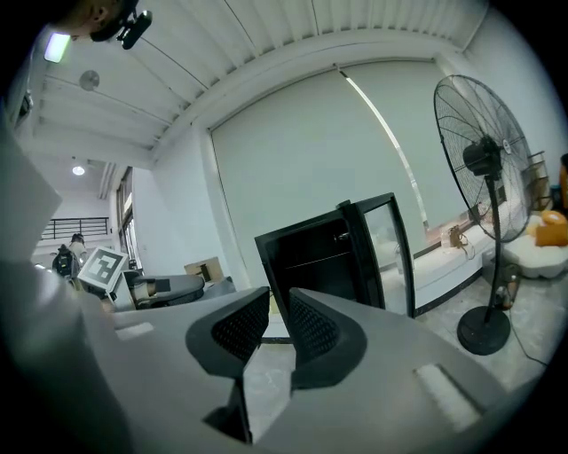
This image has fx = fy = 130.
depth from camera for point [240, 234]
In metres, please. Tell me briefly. About 1.24 m.
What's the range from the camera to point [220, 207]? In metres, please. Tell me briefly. About 1.23 m.
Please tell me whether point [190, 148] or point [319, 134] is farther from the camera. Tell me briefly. Probably point [190, 148].
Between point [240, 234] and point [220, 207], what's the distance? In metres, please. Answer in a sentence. They're about 0.34 m apart.
